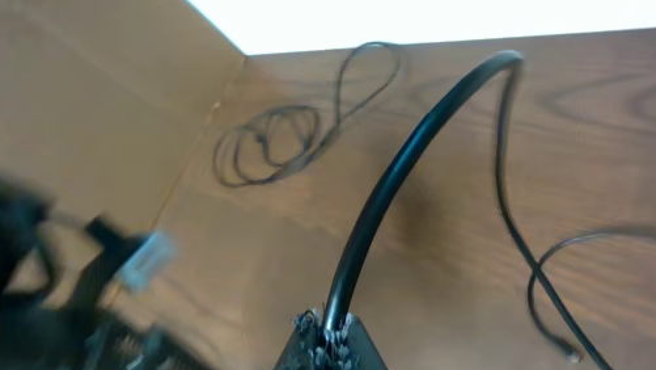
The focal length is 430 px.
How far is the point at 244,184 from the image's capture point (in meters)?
0.82

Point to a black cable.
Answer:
(410, 163)

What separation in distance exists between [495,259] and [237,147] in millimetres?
576

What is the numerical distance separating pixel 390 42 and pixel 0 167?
718mm

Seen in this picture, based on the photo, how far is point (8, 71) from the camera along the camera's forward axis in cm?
71.9

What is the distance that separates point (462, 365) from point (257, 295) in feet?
1.11

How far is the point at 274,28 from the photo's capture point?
87.0 cm

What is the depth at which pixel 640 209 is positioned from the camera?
1.392 ft

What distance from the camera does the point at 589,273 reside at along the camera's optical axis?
42.4 cm

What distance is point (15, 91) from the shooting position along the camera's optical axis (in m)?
0.73

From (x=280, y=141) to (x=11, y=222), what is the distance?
1.949 ft

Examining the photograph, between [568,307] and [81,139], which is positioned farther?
[81,139]

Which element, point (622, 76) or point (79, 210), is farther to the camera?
point (79, 210)

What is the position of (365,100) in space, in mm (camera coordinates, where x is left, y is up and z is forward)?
(-64, 142, 725)

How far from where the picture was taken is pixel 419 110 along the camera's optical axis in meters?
0.65

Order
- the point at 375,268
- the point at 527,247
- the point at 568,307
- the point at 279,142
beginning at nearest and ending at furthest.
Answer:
the point at 568,307
the point at 527,247
the point at 375,268
the point at 279,142

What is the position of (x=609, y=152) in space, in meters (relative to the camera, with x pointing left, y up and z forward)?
(-0.306, 0.035, 0.465)

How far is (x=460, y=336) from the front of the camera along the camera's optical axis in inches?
18.41
